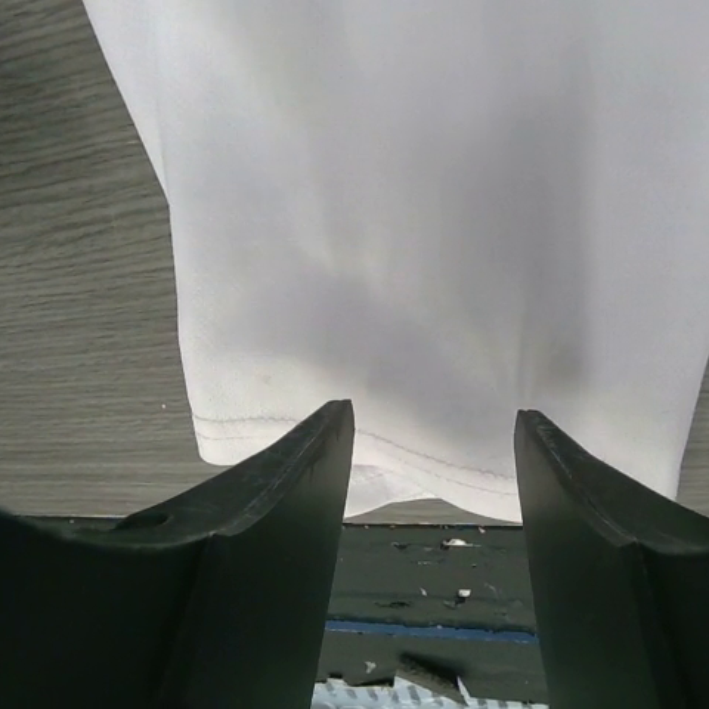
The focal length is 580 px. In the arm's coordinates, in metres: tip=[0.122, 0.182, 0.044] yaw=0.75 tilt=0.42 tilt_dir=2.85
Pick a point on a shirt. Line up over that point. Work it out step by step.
Shirt: pixel (455, 192)
Where the gripper would land: (454, 368)
Offset right in the picture: about -0.001 m
Offset up in the picture: about 0.052 m
Picture right, in the arm's axes = (cos(yaw), sin(yaw)) = (cos(0.75), sin(0.75)) = (0.732, 0.682)
Picture up, in the arm's axes = (-sin(yaw), cos(yaw)) = (-0.682, 0.732)
Move = offset right * picture right + offset up * picture up = -0.001 * (0.732, 0.682) + 0.052 * (-0.682, 0.732) = (-0.036, 0.037) m
Target = tip + move = (0.122, 0.182) + (-0.036, 0.037) = (0.086, 0.219) m
Distance to move = sqrt((-0.036)^2 + 0.037^2) = 0.052 m
Lined up to begin with (within 0.02 m)? 0.052 >= 0.02, so no
